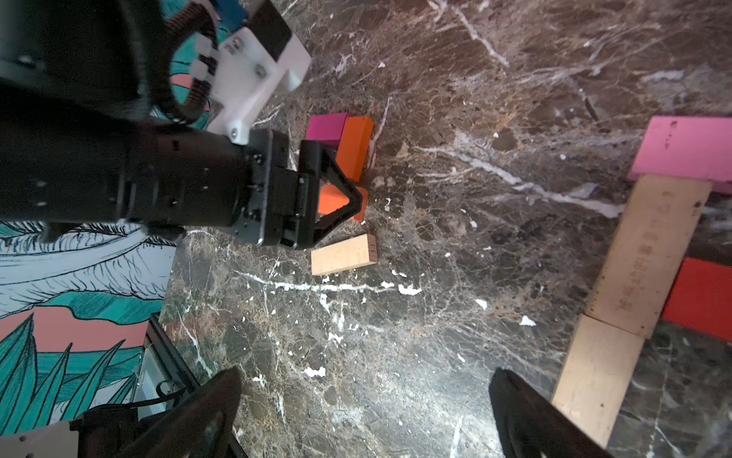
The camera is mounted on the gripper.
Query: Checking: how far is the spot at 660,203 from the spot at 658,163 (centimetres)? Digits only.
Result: 1.9
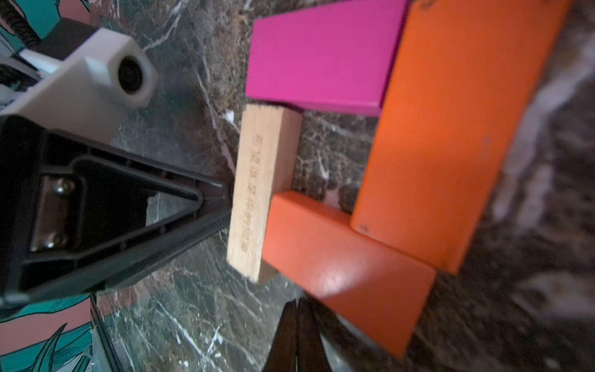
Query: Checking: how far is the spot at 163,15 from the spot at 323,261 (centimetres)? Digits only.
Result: 21.2
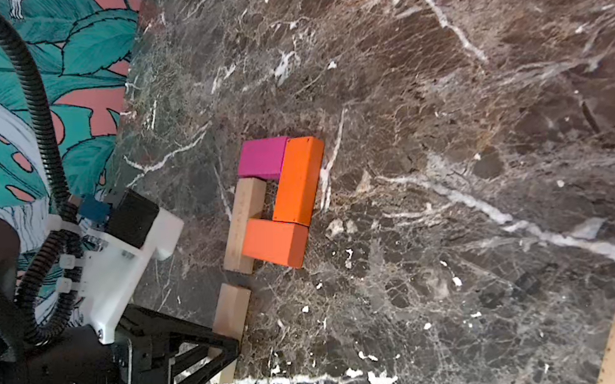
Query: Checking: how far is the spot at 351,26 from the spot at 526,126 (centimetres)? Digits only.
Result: 16.7
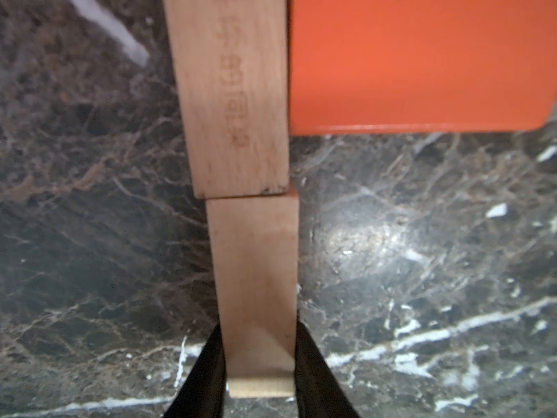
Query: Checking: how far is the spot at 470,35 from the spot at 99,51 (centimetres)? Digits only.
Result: 8.7
